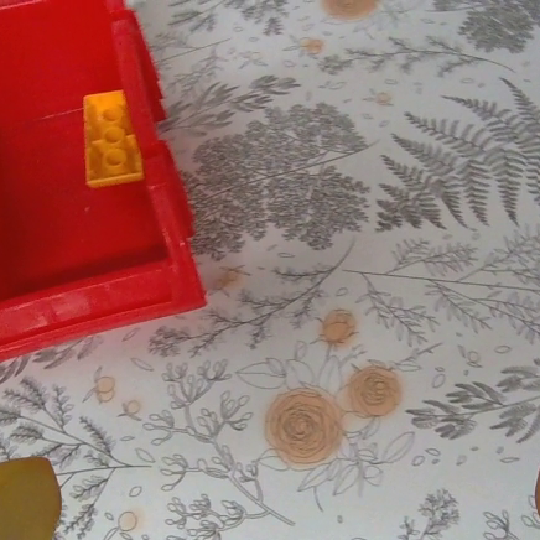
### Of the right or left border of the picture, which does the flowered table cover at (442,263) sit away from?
Left

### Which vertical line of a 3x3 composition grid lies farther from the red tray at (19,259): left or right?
Right

